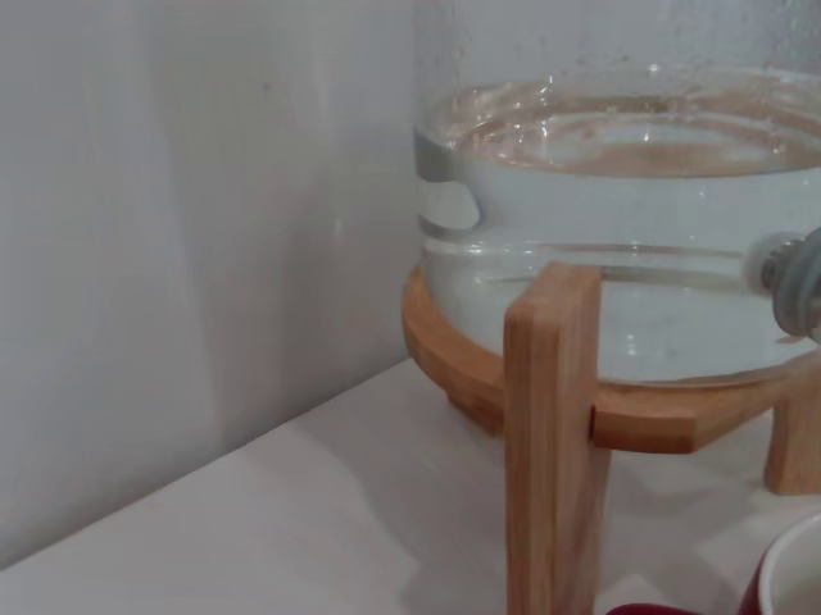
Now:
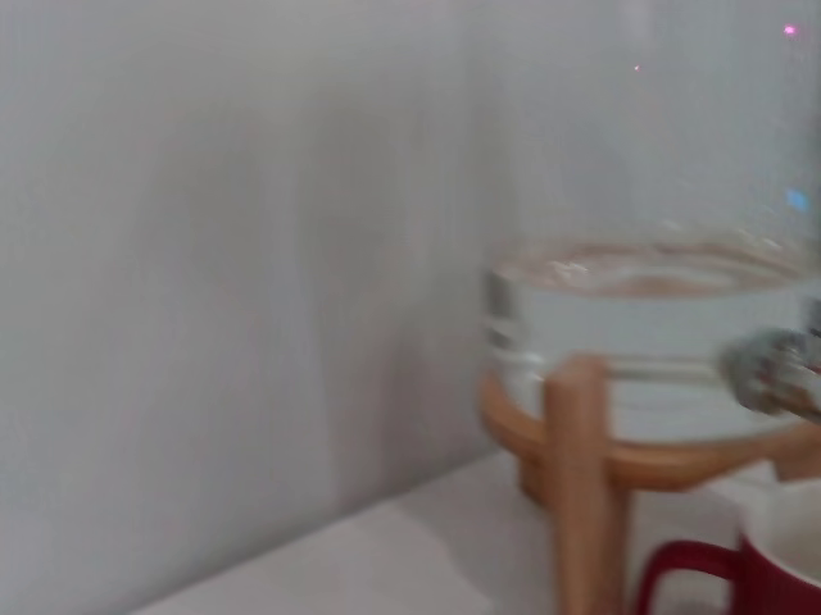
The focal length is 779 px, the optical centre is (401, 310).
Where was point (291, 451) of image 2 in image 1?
[153, 375]
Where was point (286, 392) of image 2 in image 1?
[139, 300]
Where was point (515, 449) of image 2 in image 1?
[457, 390]
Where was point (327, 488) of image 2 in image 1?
[207, 416]
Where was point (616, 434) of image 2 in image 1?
[602, 373]
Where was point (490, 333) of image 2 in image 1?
[421, 220]
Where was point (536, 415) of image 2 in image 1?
[489, 345]
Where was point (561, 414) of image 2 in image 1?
[534, 363]
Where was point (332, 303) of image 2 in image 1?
[197, 175]
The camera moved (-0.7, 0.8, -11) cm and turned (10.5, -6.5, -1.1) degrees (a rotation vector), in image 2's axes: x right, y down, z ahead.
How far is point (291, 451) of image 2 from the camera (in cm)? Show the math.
Match in image 1: (153, 375)
Lens distortion: small
Without the rotation = (153, 375) rotated by (-10.5, 6.5, 1.1) degrees = (239, 515)
Shift in y = 515 - 451 = 64 px
Pixels from centre = 515 - 310 = 205 px
Depth = (focal length · move down - pixels from centre · move ahead) / shift = (779 · 0.8 - 205 · (-11)) / 64 = (623.2 - (-2255)) / 64 = 2878.2 / 64 = 45.0 cm
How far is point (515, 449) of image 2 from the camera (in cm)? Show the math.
Match in image 1: (457, 390)
Lens distortion: small
Without the rotation = (457, 390) rotated by (-10.5, 6.5, 1.1) degrees = (548, 543)
Shift in y = 543 - 449 = 94 px
Pixels from centre = 543 - 310 = 233 px
Depth = (focal length · move down - pixels from centre · move ahead) / shift = (779 · 0.8 - 233 · (-11)) / 94 = (623.2 - (-2563)) / 94 = 3186.2 / 94 = 33.9 cm
